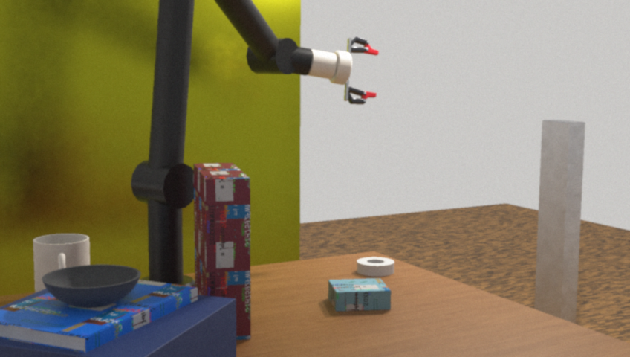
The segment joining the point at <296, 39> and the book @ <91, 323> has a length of 114.6 cm.
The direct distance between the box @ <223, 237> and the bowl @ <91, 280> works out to 18.5 cm.
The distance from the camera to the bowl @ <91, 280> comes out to 106.0 cm.
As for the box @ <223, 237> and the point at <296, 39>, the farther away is the point at <296, 39>.
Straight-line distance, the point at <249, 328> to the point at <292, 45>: 65.3 cm.
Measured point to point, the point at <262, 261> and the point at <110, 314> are 102.8 cm apart.
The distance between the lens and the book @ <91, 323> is 93.9 cm.
